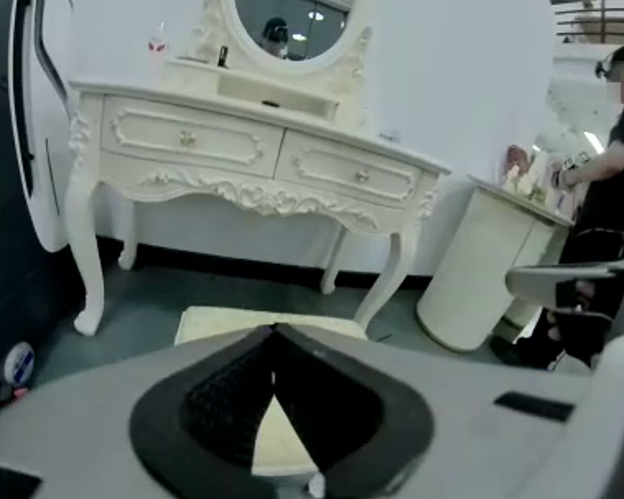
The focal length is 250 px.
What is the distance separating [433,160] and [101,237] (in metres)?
1.321

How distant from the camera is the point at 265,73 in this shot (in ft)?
2.348

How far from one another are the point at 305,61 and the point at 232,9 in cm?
31.9

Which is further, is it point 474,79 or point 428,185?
point 474,79

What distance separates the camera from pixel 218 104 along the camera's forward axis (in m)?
0.411

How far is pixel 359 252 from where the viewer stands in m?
1.283

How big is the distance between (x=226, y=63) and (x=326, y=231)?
827 mm

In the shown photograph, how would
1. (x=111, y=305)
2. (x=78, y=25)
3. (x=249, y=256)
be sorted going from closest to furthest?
(x=78, y=25)
(x=111, y=305)
(x=249, y=256)

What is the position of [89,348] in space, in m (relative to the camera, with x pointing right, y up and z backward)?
(-0.677, -0.351, -0.592)

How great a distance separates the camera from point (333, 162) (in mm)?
563

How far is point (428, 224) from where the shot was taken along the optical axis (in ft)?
4.335

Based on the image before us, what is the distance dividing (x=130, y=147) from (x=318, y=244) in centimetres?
92.3

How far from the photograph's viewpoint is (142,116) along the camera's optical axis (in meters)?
0.371

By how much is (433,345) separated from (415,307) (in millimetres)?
271

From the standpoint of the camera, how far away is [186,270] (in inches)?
42.20

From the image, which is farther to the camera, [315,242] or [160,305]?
[315,242]

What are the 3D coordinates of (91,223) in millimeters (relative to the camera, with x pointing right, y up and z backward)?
(-555, 47, -480)

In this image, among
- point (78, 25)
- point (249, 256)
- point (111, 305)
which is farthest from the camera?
point (249, 256)

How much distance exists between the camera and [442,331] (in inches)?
45.88

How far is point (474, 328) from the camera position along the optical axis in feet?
3.655

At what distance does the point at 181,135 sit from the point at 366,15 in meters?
0.855

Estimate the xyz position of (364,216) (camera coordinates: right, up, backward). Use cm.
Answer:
(13.8, 8.3, -64.7)

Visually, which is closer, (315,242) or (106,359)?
(106,359)
